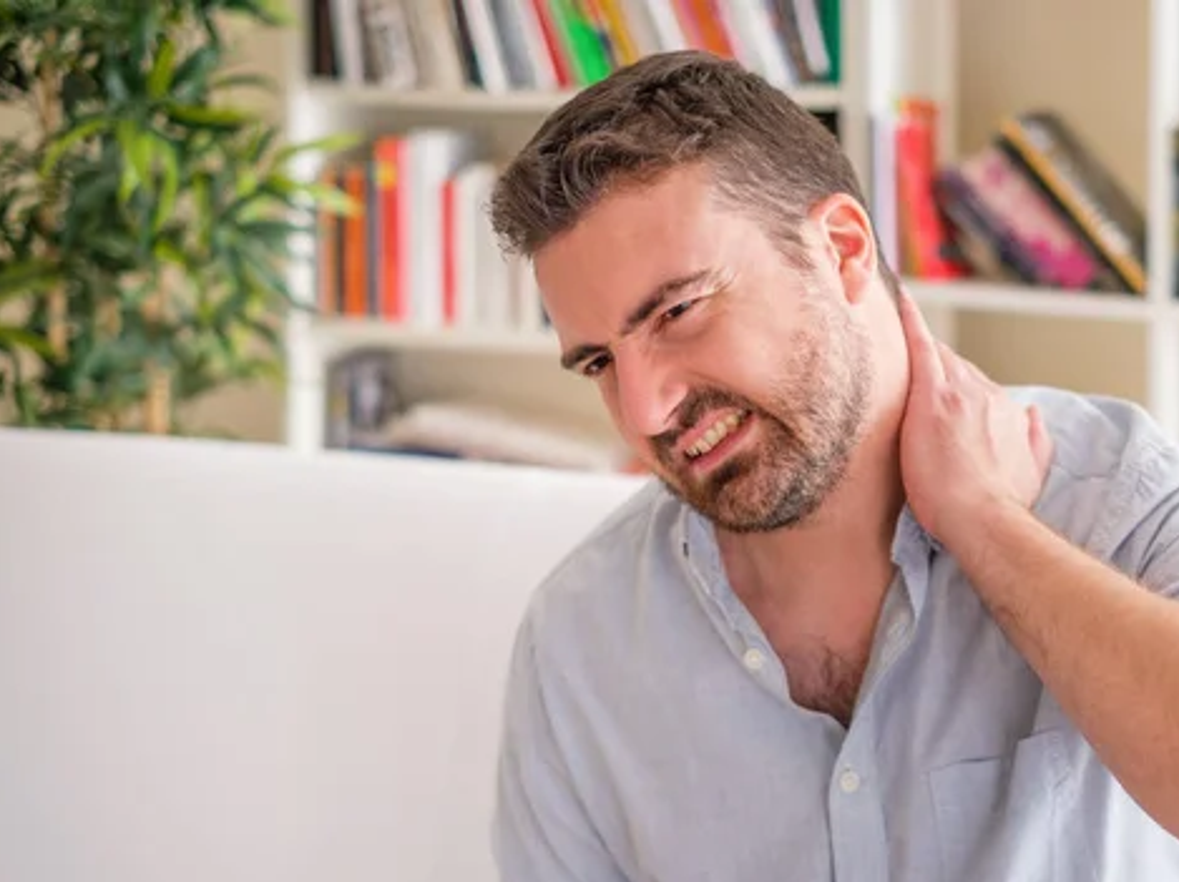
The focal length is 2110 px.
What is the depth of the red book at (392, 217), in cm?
368.8
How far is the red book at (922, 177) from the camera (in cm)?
339.6
